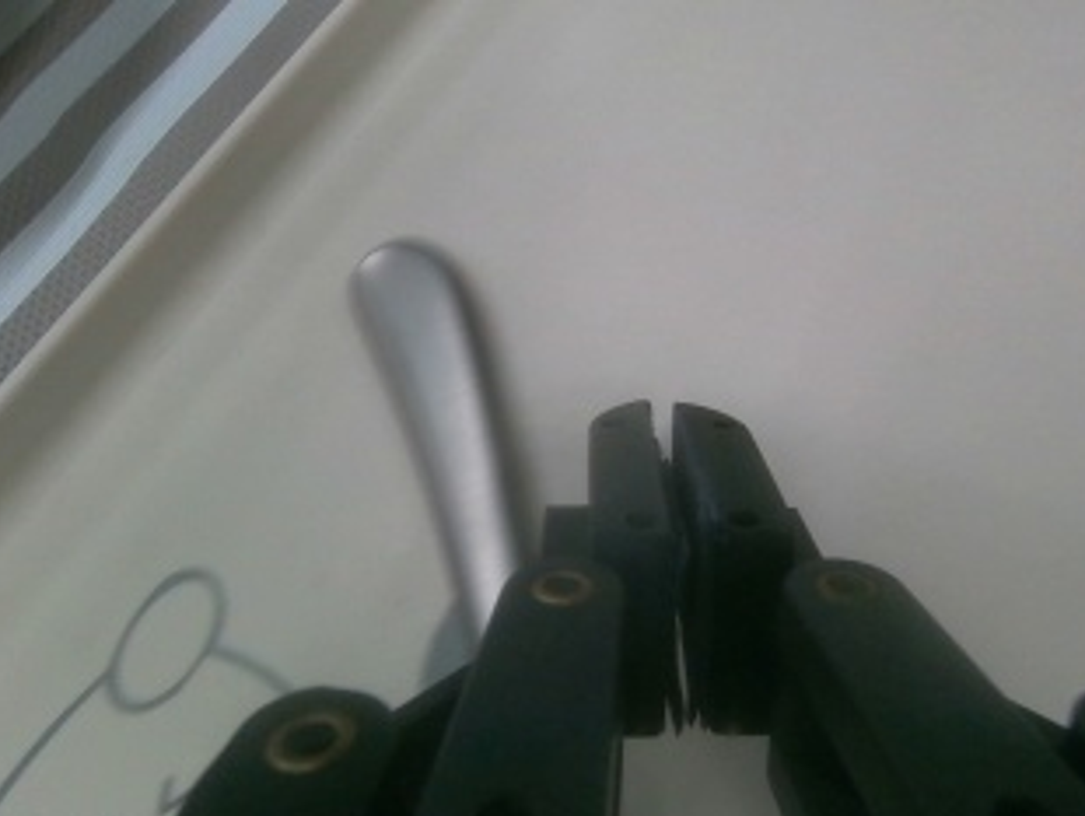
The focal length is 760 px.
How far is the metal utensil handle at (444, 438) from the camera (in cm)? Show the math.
Real span ≈ 1.4 cm
Edges: (409, 451), (492, 423)
Apparent span = sqrt((492 - 409)^2 + (451 - 423)^2) = 88 px
Depth = focal length * real span / apparent span = 760 * 1.4 / 88 = 12.1 cm
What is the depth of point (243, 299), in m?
0.130
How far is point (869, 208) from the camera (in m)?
0.130
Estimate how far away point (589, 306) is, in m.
0.127
